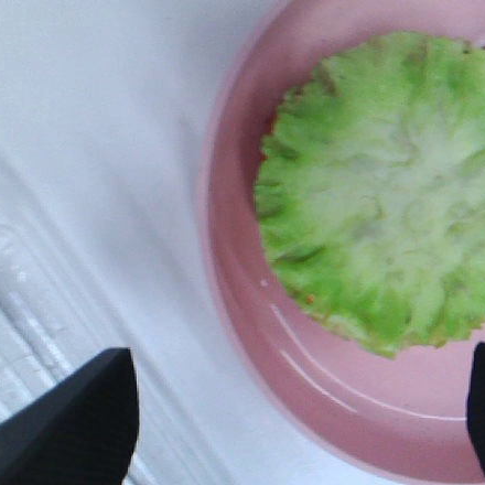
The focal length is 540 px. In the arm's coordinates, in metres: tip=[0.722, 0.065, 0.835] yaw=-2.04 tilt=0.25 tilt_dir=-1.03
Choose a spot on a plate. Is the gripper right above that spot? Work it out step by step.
Plate: at (390, 416)
Going straight down, the gripper lands at: (265, 287)
Gap right in the image ≈ 0.054 m
Gap up in the image ≈ -0.058 m
Image right, in the arm's axes = (cos(yaw), sin(yaw)) = (cos(-2.04), sin(-2.04)) = (-0.452, -0.892)
Image up, in the arm's axes = (-sin(yaw), cos(yaw)) = (0.892, -0.452)
Move = gap right × image right + gap up × image up = 0.054 × (-0.452, -0.892) + (-0.058) × (0.892, -0.452) = (-0.076, -0.022) m
Target = tip + move = (0.722, 0.065) + (-0.076, -0.022) = (0.646, 0.043) m
Length of the move = √((-0.076)² + (-0.022)²) = 0.079 m
Lined up (within 0.02 m)? 0.079 ≥ 0.02, so no
